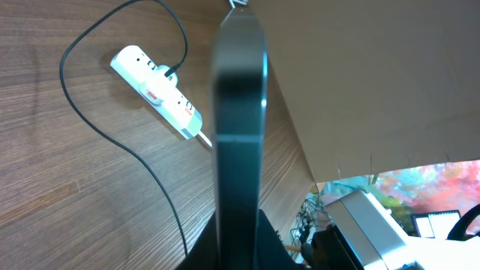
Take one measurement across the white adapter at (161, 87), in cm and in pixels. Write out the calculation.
Physical size ~ 20.4 cm
Endpoints: (122, 49), (201, 126)
Size in pixels = sqrt((201 - 122)**2 + (126 - 49)**2) = 110 px
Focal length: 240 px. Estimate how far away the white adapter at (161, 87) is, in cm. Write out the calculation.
Depth = focal length * physical size / size in pixels = 240 * 20.4 / 110 = 44.5 cm
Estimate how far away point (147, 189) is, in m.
0.42
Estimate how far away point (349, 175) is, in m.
0.91
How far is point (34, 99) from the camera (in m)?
0.32
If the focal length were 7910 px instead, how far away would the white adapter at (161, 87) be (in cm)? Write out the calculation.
Depth = focal length * physical size / size in pixels = 7910 * 20.4 / 110 = 1466.9 cm
